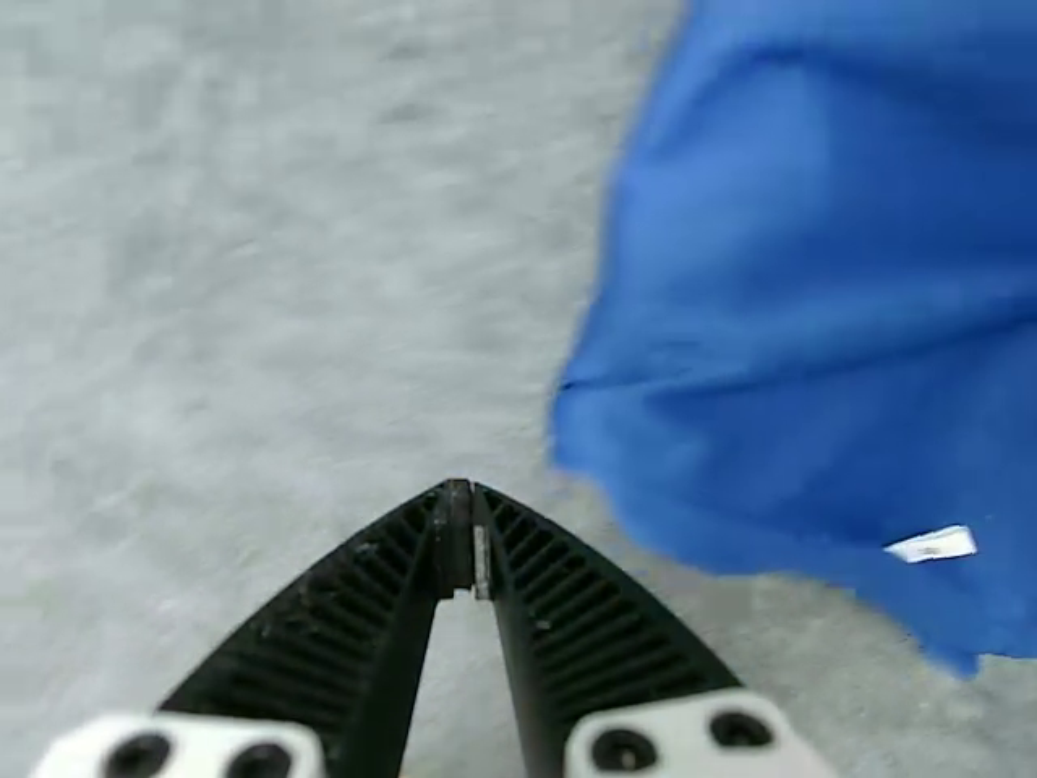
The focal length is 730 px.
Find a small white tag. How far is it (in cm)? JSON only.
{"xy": [929, 548], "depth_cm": 21.7}
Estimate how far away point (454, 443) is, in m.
0.209
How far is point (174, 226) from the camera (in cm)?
19.0
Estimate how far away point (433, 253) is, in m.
0.192
